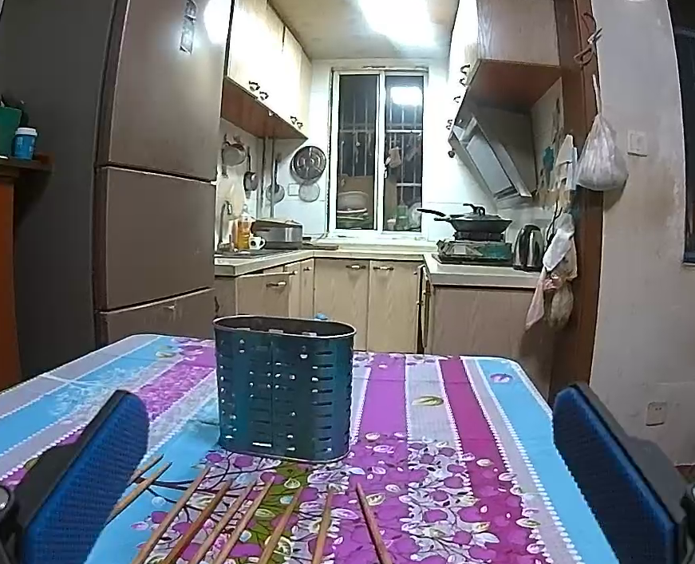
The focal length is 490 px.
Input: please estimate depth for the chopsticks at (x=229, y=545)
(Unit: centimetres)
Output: 33.4 centimetres
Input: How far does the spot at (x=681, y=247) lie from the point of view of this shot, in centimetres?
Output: 147.8 centimetres
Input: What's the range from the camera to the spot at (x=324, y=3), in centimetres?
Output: 264.6 centimetres
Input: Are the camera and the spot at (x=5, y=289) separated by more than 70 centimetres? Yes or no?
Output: yes
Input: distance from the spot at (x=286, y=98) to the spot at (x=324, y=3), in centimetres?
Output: 70.4 centimetres
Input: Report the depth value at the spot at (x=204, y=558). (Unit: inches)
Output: 12.6 inches
